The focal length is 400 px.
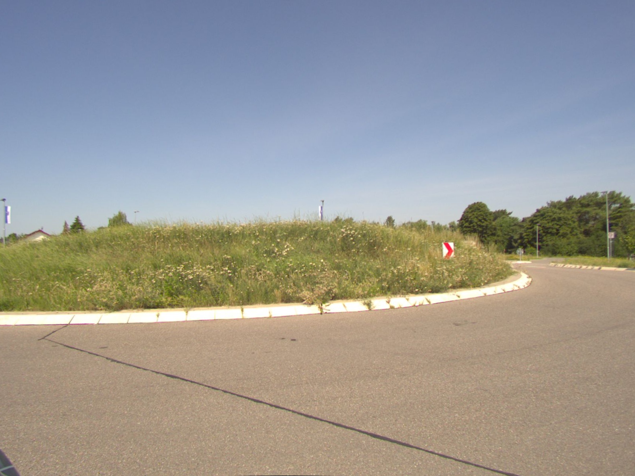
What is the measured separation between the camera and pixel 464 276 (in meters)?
10.1

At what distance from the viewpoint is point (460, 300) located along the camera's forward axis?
29.6ft

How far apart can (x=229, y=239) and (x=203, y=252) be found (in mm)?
1442

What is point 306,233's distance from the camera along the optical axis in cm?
1340

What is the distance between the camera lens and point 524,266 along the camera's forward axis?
13.3 meters

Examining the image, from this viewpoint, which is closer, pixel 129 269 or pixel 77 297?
pixel 77 297

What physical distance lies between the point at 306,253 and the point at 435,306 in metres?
4.04

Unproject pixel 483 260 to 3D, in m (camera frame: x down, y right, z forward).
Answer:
(0.58, 4.40, 10.89)

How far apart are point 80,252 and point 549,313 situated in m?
12.3

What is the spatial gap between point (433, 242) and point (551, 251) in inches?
3046

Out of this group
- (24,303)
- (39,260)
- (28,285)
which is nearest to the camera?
(24,303)

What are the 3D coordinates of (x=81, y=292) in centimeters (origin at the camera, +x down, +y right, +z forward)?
(104, -460, 741)

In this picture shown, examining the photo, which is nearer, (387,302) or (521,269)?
(387,302)

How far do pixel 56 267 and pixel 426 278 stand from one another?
340 inches

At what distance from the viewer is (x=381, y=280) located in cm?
945

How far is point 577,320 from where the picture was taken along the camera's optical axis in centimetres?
716

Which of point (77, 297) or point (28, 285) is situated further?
point (28, 285)

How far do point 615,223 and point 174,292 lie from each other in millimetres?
90094

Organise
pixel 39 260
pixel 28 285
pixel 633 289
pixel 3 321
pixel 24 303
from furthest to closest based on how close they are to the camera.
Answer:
pixel 633 289 → pixel 39 260 → pixel 28 285 → pixel 24 303 → pixel 3 321

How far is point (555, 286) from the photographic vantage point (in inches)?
465

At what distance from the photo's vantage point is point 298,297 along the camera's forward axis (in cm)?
810

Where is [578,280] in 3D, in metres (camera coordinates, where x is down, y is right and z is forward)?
(1.38, 8.66, 13.90)

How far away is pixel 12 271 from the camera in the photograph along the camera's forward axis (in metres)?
9.40
